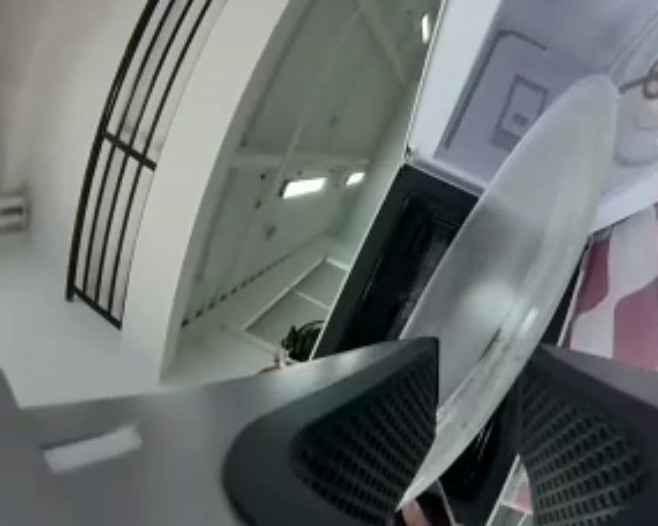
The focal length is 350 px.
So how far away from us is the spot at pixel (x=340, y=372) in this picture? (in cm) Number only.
9.6

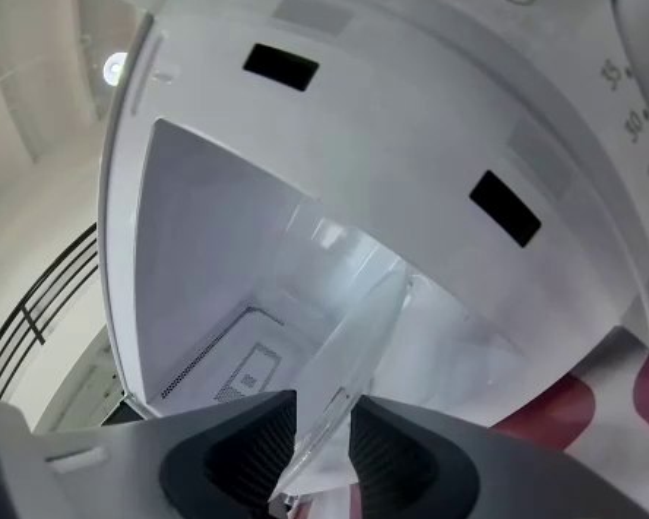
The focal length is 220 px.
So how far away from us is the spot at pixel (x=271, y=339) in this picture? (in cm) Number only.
38.1

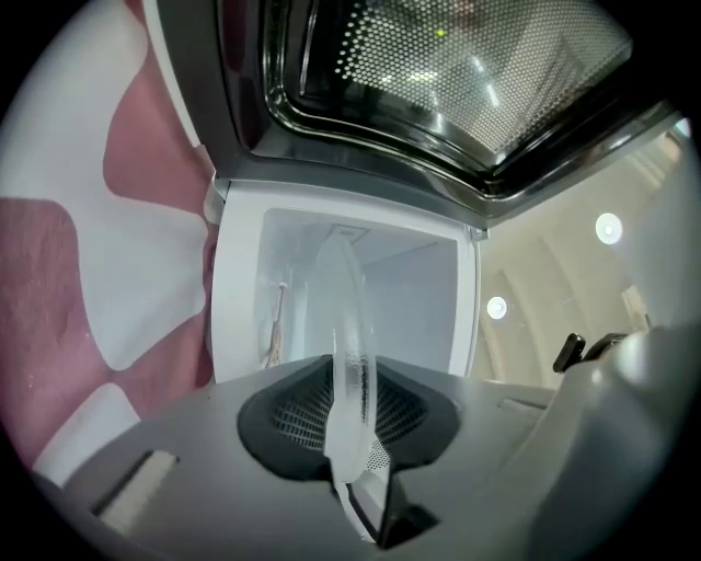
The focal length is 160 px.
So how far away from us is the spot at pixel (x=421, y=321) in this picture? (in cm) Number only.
19.5

